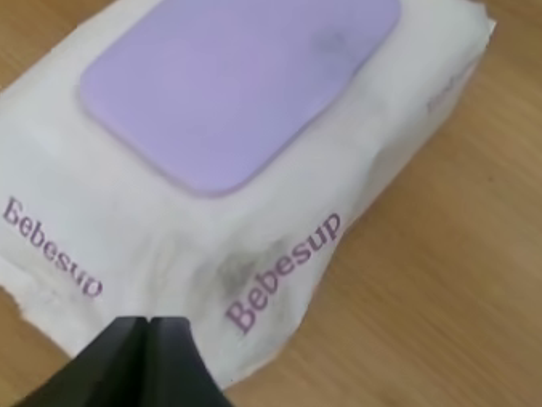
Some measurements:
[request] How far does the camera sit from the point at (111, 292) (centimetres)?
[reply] It's about 18.4 centimetres away.
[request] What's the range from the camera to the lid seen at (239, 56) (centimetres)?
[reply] 19.4 centimetres.
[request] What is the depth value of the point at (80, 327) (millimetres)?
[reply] 193 millimetres, roughly.
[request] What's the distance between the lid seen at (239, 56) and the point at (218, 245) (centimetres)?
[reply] I'd say 6.0 centimetres.
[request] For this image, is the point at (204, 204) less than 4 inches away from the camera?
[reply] No.
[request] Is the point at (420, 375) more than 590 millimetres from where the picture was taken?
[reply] No.
